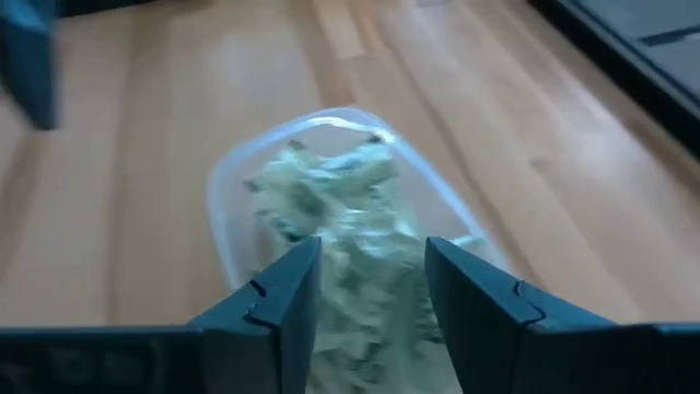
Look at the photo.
Need to know how much deeper point (506,37) is than point (559,340). Use centimeters. Number only. 24.0
Can you tell if point (684,123) is closer to the camera than point (563,324)? Answer yes or no. no
What distance separates point (669,69) from point (591,251) in centimeters? Number only. 15.1
what is distance of point (27,236) to the camera
Use centimeters. Number only. 20.6
I want to know how far point (669,69) is from the camera. Use centimeters. Number only. 23.5
Find the distance between point (591,251) and the camera. Use centimeters. Number only. 18.6
